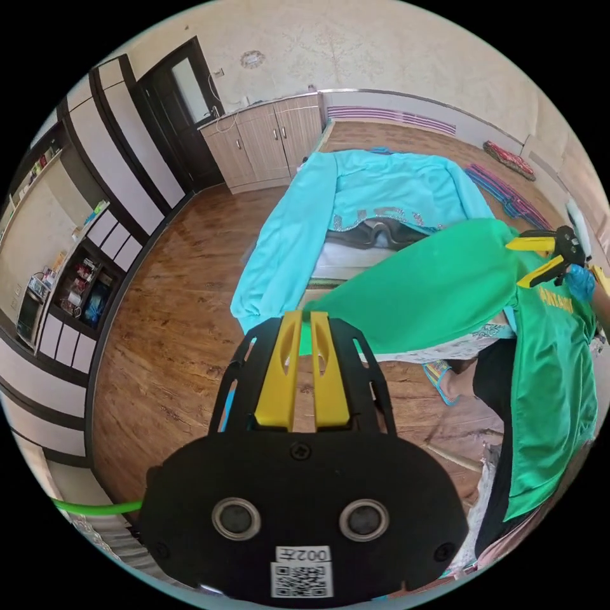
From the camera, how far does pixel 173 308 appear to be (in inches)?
47.03

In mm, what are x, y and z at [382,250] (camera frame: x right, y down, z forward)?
(149, -124, 336)

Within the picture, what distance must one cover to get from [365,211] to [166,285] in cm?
175.1

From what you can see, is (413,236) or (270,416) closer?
(270,416)

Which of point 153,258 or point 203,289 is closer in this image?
point 203,289

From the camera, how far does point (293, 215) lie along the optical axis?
38.3 centimetres

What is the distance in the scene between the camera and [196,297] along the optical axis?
119.0 centimetres

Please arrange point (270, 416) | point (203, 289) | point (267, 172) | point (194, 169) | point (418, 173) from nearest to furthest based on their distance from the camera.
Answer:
point (270, 416) < point (418, 173) < point (203, 289) < point (267, 172) < point (194, 169)

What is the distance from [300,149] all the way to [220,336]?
1.780m

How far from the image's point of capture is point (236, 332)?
101.2cm

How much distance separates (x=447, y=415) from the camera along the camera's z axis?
0.631 m

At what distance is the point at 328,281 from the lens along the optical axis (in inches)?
13.14

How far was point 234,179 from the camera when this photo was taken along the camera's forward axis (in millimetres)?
1652

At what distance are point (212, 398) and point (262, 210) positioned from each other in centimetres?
161.5

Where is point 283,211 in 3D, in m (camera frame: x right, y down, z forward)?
(-0.063, -0.248, 0.408)

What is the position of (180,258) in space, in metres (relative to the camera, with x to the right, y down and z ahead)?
(-1.270, -0.518, 1.465)

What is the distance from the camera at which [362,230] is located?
349 mm

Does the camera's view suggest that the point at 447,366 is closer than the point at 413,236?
No

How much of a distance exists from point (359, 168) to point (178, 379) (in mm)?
1453

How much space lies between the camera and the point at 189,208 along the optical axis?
2023mm

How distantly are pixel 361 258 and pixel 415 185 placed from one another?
301 mm

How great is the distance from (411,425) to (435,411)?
14.1 cm

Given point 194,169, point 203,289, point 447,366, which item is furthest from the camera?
point 194,169
